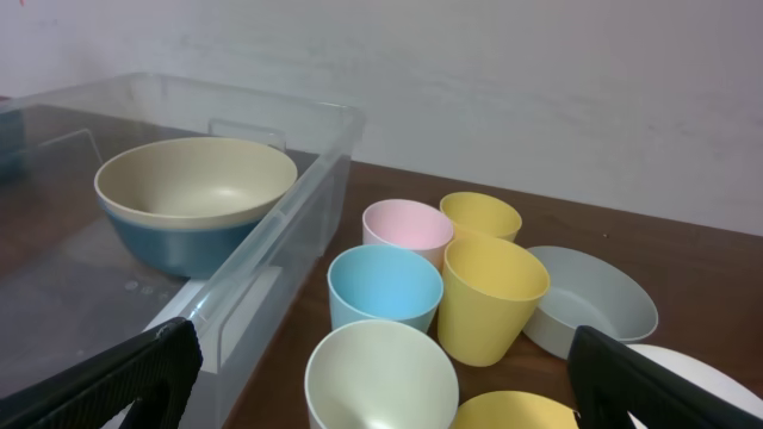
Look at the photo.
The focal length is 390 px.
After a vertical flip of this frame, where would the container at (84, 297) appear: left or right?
left
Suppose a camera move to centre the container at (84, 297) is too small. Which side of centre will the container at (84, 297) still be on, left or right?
left
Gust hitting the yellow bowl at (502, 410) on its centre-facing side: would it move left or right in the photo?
right
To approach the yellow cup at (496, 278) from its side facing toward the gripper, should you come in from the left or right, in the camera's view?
left
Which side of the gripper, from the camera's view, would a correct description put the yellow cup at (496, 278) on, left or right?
right
